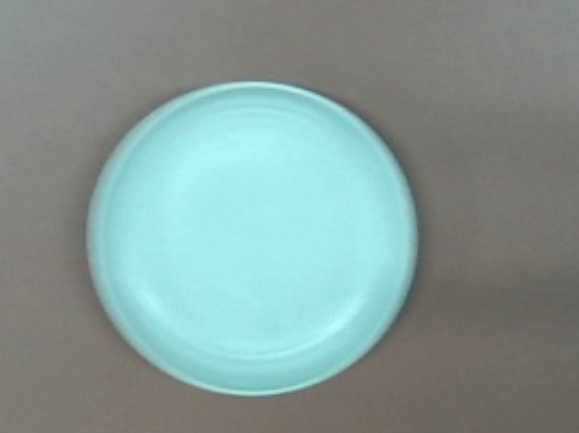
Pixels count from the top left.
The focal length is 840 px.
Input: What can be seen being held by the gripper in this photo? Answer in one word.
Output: Nothing
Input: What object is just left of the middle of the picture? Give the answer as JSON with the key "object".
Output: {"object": "plate"}
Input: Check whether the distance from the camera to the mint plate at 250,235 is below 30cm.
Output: no
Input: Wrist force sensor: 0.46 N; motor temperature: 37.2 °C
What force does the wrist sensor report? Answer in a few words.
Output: 0.46 N
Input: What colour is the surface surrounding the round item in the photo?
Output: The surface is a greyish brown.
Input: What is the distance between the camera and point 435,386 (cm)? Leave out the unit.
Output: 56.8
